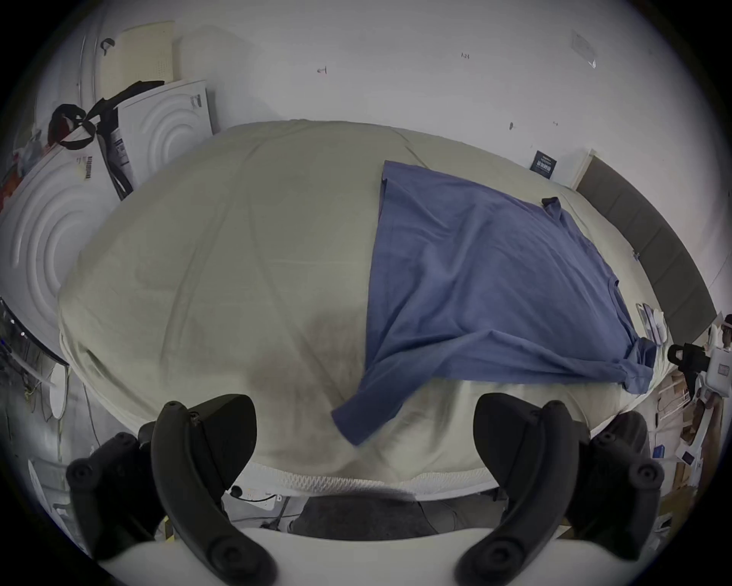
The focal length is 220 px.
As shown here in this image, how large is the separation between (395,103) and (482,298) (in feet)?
3.529

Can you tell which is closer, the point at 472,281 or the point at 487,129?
the point at 472,281

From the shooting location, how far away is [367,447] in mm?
137

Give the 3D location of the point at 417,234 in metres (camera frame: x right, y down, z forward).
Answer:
(0.069, -0.081, 0.282)

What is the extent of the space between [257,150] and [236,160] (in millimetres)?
77

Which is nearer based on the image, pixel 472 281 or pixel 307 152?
pixel 472 281

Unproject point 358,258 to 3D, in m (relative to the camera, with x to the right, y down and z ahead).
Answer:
(-0.009, -0.040, 0.245)

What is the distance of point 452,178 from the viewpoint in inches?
15.95

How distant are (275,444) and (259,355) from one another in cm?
7.7

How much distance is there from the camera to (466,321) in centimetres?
20.2

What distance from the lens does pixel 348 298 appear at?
8.36 inches

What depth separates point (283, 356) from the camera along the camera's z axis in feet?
0.565

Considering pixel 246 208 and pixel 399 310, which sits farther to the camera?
pixel 246 208

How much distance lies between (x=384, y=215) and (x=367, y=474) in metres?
0.302

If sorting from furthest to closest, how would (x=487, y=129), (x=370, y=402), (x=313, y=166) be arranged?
(x=487, y=129) → (x=313, y=166) → (x=370, y=402)

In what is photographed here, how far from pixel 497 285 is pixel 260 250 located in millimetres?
294

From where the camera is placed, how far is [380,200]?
0.324 metres

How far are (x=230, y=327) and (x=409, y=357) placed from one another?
0.547 ft

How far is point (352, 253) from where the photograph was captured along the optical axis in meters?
0.249

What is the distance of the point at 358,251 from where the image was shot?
251 millimetres

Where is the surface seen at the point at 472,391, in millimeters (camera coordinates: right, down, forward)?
(95, 87, 166)

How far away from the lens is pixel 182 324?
0.171 metres

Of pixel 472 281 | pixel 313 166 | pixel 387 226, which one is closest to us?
pixel 472 281
